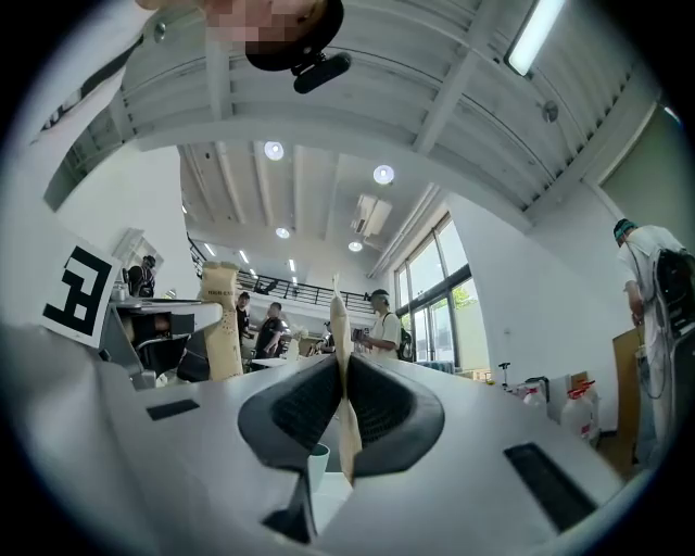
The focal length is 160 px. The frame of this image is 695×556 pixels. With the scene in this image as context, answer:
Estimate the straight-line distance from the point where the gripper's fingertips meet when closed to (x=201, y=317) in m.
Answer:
0.162

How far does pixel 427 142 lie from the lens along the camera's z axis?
1.072 meters

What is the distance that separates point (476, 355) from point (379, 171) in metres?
4.292

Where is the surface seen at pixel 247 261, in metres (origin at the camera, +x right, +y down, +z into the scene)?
(-4.127, -0.544, 6.062)

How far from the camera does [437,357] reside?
10.345 ft

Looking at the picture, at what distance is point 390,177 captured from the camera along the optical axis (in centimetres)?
348.3

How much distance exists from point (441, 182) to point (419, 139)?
44.2cm

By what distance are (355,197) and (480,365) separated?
5.271m

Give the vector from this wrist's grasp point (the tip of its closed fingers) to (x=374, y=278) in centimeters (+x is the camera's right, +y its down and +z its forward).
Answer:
(105.1, 11.1, 650.9)

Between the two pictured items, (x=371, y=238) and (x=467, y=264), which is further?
(x=371, y=238)

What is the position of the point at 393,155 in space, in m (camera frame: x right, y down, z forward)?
(0.376, -0.988, 1.167)

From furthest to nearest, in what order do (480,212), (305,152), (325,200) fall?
(325,200)
(305,152)
(480,212)

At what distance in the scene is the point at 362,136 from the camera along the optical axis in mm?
1060

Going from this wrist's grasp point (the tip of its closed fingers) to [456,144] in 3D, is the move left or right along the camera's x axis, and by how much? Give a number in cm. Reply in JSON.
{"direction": "right", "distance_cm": 103.5}

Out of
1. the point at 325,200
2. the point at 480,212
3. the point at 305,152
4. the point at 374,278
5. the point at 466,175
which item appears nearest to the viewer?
the point at 466,175

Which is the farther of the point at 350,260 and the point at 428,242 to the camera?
the point at 350,260

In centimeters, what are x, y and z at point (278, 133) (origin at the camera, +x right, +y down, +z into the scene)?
(-57.1, -115.8, 103.5)

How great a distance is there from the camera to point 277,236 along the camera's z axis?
637.7 cm

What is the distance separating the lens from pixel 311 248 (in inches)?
256.34

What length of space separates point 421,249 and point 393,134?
3.892 metres

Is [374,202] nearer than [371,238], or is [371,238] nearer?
[374,202]

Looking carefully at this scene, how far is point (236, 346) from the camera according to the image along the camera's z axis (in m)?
0.193

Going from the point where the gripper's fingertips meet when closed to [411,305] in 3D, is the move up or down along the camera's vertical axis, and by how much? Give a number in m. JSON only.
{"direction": "down", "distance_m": 0.841}

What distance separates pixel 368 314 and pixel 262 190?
5783 mm

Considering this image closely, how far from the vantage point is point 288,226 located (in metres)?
6.527

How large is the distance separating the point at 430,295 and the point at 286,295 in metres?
4.752

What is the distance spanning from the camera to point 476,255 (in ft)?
7.976
